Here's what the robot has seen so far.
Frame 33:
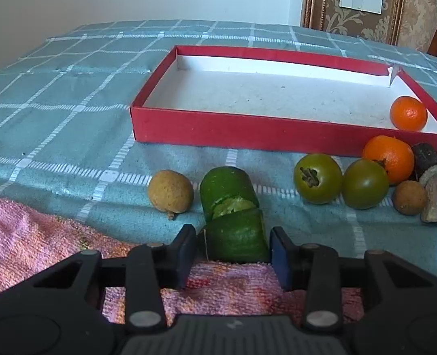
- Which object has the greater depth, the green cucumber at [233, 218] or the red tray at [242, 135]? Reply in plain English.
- The red tray is farther.
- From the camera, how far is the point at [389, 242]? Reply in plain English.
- Somewhere near 6.7 in.
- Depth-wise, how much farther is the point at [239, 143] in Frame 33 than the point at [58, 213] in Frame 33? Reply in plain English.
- The gap is 2.3 in.
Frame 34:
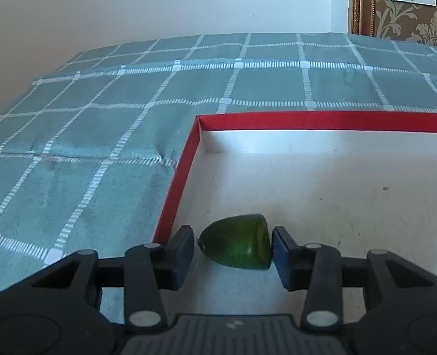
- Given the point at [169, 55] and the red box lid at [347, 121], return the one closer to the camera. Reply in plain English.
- The red box lid at [347, 121].
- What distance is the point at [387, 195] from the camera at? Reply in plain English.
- 7.3 in, roughly.
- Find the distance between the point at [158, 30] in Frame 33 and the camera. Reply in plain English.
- The camera is 21.4 in from the point at [158, 30] in Frame 33.
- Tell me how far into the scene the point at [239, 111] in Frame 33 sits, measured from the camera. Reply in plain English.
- About 11.6 in.
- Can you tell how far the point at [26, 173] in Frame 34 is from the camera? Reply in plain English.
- Roughly 10.1 in.
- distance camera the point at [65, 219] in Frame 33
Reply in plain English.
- Estimated at 7.0 in.
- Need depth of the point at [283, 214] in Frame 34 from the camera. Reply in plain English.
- I'd estimate 7.4 in.
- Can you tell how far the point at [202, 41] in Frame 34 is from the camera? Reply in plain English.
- Estimated at 19.5 in.
